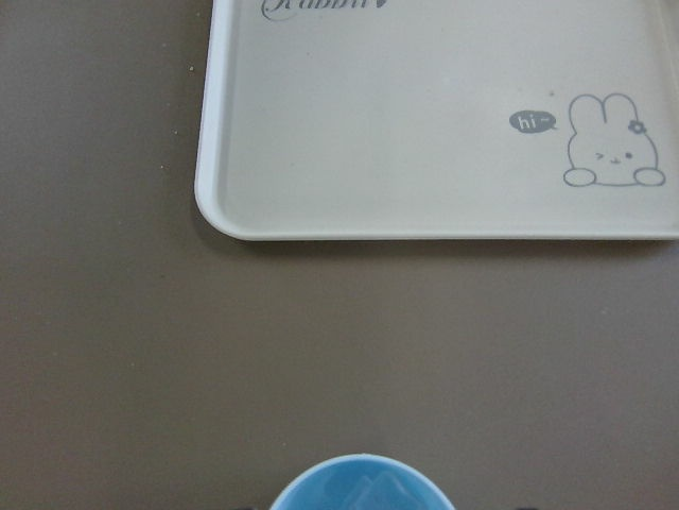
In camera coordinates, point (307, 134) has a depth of 307 millimeters.
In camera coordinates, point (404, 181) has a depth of 296 millimeters.
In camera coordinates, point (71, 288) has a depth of 283 millimeters.
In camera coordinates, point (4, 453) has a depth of 258 millimeters.
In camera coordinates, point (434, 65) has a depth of 319 millimeters.
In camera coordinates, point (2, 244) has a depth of 292 millimeters.
